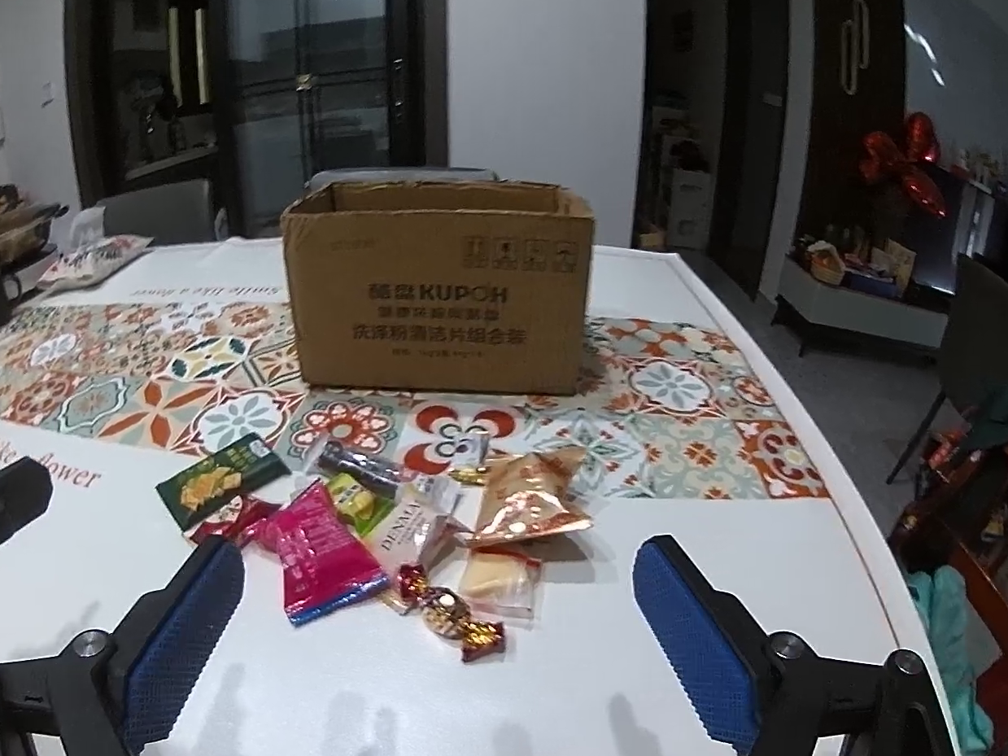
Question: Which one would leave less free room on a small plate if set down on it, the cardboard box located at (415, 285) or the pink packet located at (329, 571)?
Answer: the cardboard box

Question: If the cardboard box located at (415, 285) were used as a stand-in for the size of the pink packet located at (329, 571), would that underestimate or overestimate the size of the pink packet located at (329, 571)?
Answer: overestimate

